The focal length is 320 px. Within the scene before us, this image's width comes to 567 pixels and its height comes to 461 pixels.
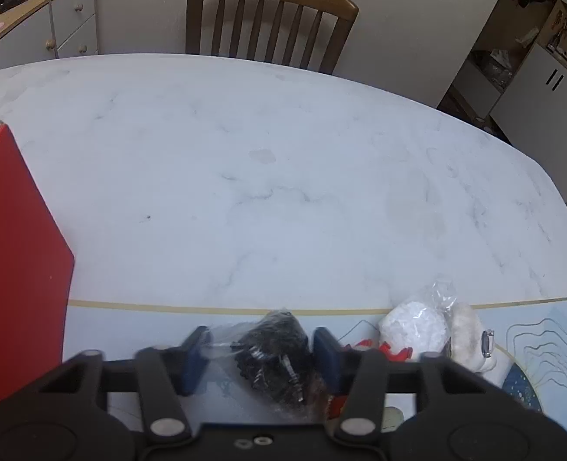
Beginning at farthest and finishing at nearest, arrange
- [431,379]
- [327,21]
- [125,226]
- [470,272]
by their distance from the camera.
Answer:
[327,21]
[470,272]
[125,226]
[431,379]

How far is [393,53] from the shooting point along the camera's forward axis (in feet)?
3.216

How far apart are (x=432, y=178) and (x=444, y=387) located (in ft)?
0.945

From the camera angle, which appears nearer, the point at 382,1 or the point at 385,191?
the point at 385,191

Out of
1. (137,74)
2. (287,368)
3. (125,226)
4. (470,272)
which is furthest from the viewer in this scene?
(137,74)

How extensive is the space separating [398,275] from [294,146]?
140 mm

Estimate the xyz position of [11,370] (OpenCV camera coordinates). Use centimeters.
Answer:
(-11.5, 5.7, 9.1)

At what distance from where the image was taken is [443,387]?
0.068 metres

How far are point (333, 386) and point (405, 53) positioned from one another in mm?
1192

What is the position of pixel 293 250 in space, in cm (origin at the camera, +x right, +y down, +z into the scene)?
(0.7, 1.3, 21.8)

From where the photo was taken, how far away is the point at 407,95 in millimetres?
1134

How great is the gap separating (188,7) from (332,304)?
845 mm

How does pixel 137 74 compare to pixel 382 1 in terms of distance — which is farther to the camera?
pixel 382 1

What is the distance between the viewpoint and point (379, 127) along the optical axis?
344 millimetres

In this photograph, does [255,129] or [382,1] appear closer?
[255,129]

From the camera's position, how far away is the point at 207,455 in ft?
0.158

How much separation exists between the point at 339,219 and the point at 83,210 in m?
0.188

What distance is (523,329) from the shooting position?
0.242 metres

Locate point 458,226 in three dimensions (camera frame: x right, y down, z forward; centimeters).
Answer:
(17.5, -0.7, 28.9)

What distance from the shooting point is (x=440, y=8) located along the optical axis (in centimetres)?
81.4

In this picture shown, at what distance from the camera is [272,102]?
31.3 centimetres

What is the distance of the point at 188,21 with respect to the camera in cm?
71.4

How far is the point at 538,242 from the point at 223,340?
0.416 m
